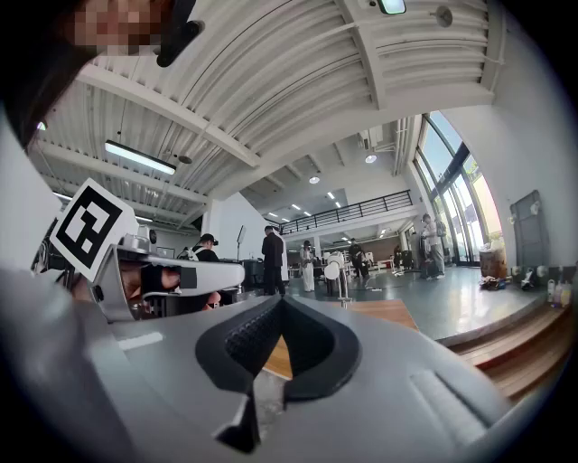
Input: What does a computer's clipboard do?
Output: It temporarily holds copied or cut data so that it can be pasted elsewhere.
Input: Can you tell how far point [293, 148] is from the camera? Roughly is fine. Answer in a sentence.
Output: Point [293, 148] sits about 6 ft away.
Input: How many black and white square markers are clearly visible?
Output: One
Input: which is deeper the lamp at pixel [334, 270] or point [246, 165]
Answer in a sentence.
Output: It would be point [246, 165].
Input: Using depth, how far is point [246, 165] from the point at pixel [387, 311]? Roughly is fine. Tell me briefly.
Output: Close to 9 ft.
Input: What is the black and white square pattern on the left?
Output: A fiducial marker
Input: What's the range from the camera to point [396, 178]? Roughly is fine. Answer in a sentence.
Output: I'd say 18 ft.
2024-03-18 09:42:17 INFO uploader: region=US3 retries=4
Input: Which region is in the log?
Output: The log gives the region as US3.
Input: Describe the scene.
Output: A wide fisheye view shows a bright, high-ceilinged hall with white beams and tall windows on the right. Several people stand in the background on a shiny floor. In the foreground are a grey gripper with dark jaws and, to the left, another device held in a hand.
